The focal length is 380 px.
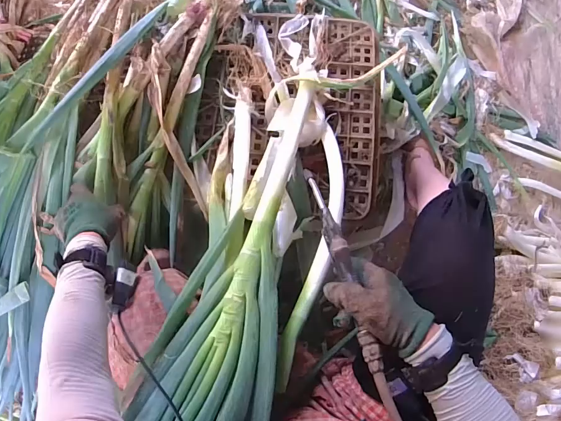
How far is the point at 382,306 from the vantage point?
0.389 metres

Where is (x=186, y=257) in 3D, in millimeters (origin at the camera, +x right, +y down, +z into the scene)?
(-164, 84, 660)

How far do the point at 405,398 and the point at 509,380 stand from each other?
42.5 cm

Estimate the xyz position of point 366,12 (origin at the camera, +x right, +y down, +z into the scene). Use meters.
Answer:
(0.250, -0.519, 0.914)

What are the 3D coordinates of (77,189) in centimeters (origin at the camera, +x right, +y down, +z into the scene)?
(-32.1, -3.1, 54.7)

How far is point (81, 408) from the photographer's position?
0.273 meters

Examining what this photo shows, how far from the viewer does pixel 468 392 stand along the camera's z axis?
352 millimetres

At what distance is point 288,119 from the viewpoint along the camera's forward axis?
61.6cm

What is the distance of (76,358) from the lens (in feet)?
1.048

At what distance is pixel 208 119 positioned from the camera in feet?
2.195

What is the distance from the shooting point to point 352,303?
0.399 metres

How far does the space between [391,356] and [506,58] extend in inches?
37.87

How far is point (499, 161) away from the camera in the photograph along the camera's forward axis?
0.870 meters

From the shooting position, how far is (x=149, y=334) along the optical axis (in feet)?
1.469
